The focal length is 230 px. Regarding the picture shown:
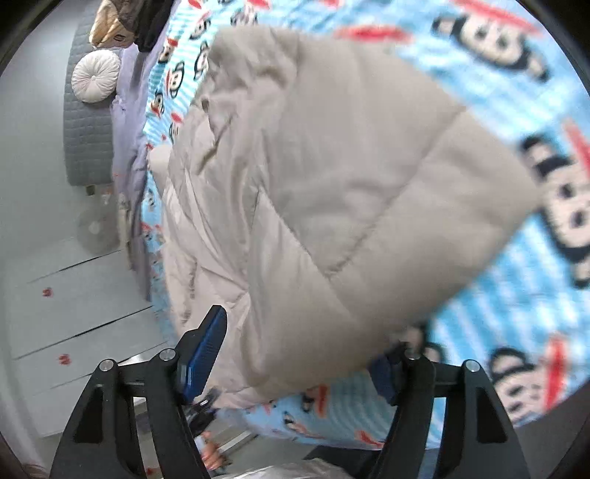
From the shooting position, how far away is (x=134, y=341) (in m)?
1.481

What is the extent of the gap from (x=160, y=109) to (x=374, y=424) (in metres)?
0.608

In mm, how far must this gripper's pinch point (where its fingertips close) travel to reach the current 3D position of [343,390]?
88

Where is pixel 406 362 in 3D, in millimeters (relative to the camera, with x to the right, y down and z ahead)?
(41, 38, 66)

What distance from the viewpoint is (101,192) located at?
4.661ft

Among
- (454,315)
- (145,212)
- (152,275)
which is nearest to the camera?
(454,315)

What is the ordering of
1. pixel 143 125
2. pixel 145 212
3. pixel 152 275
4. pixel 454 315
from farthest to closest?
pixel 152 275 > pixel 145 212 > pixel 143 125 > pixel 454 315

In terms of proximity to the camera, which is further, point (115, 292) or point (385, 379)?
point (115, 292)

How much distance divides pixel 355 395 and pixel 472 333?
0.103m

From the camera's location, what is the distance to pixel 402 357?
2.72 inches

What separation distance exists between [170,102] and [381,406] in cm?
54.0

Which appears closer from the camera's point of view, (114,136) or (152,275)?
(152,275)

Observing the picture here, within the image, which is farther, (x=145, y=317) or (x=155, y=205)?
(x=145, y=317)

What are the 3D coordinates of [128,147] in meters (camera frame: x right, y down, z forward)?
(-0.658, -0.428, 0.679)

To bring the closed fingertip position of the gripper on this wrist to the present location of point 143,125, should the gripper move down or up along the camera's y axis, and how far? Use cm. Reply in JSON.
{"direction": "up", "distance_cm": 40.1}

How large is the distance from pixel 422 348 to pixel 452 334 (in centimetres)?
2.0

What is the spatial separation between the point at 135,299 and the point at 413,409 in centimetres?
222.9

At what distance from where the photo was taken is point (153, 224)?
57.2cm

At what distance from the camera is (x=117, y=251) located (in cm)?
184.3

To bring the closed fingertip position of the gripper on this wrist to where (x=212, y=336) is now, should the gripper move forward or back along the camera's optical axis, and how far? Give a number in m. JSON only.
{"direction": "back", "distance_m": 0.039}

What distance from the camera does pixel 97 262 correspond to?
163.0 centimetres

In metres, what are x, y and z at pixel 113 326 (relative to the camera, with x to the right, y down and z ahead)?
(-1.518, 0.637, 1.439)

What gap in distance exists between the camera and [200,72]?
244 millimetres

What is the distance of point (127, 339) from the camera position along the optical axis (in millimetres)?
1456

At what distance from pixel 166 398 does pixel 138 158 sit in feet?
2.442

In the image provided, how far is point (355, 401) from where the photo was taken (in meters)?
0.146

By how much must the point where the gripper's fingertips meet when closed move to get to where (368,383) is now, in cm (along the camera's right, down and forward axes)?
(5.4, 5.6, 0.6)
